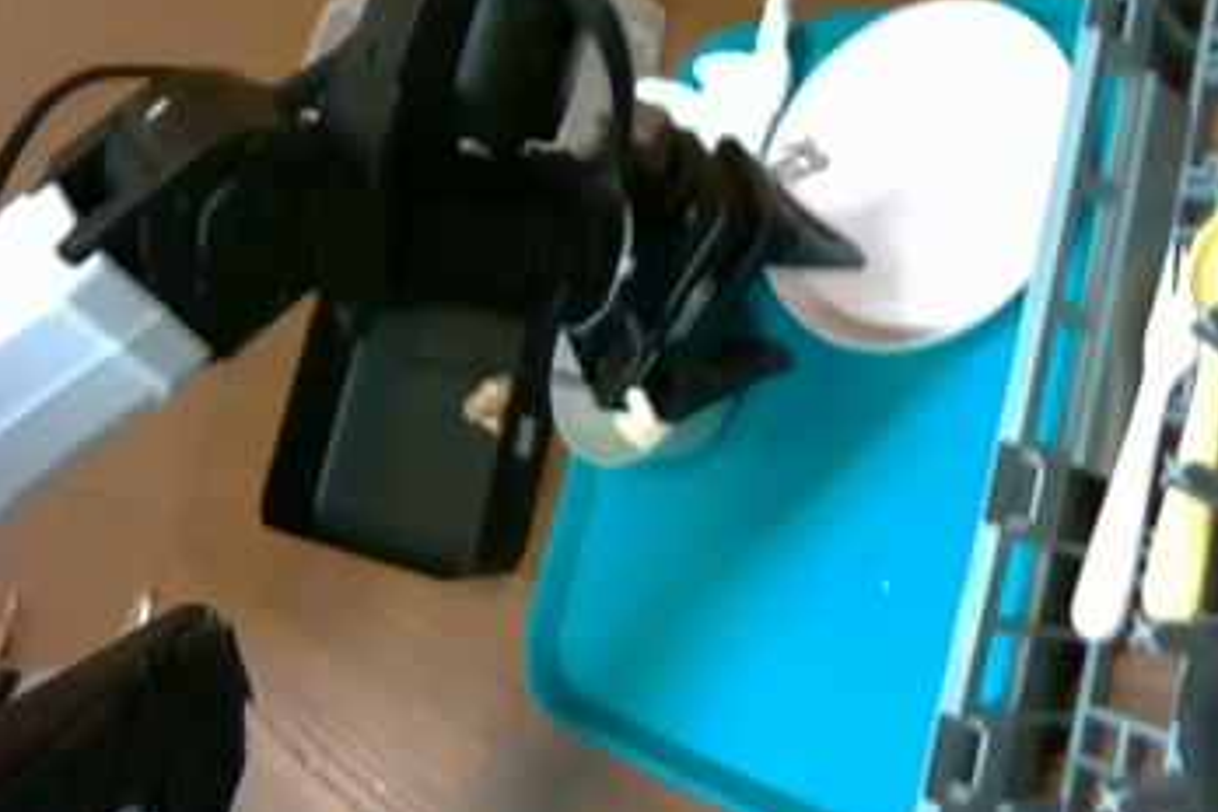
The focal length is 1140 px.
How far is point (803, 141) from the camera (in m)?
0.628
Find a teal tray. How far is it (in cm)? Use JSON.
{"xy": [747, 593], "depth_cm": 57.7}
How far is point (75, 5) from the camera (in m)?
0.954
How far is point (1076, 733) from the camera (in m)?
0.434
